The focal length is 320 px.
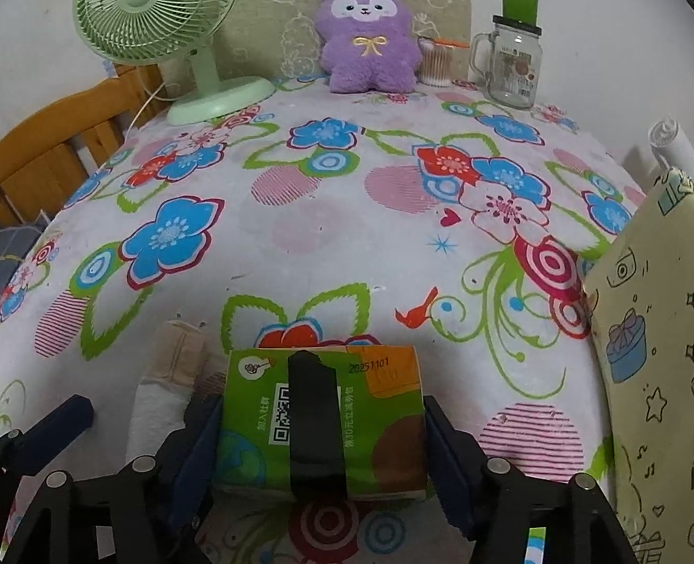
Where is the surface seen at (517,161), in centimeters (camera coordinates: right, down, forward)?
(16.2, -11.7, 26.1)

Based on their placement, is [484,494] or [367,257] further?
[367,257]

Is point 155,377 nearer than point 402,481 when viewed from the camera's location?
No

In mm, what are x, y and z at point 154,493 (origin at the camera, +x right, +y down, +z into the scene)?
(-47, 51, 56)

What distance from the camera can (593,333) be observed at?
5.37 inches

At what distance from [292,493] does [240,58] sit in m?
0.628

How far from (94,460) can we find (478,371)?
0.631ft

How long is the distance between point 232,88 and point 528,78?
1.409 feet

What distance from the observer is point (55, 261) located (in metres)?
0.206

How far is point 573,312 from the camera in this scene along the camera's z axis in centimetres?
15.1

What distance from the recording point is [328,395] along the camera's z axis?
10.8 centimetres

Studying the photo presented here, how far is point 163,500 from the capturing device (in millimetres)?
55

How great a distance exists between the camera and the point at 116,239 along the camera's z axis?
0.212 m

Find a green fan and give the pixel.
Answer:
[167, 28]

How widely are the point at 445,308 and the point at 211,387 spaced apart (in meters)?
0.119

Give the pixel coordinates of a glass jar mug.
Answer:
[515, 59]

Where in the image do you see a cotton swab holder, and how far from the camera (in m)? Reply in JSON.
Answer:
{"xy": [436, 62], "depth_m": 0.398}

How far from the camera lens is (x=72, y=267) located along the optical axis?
0.644ft

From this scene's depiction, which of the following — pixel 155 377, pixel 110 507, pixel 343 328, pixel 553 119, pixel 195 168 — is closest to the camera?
pixel 110 507

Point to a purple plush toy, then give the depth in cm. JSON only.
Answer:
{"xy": [366, 44], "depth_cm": 34.6}

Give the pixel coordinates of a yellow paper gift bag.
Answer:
[669, 357]

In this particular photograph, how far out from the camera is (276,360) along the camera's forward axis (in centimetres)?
11.7
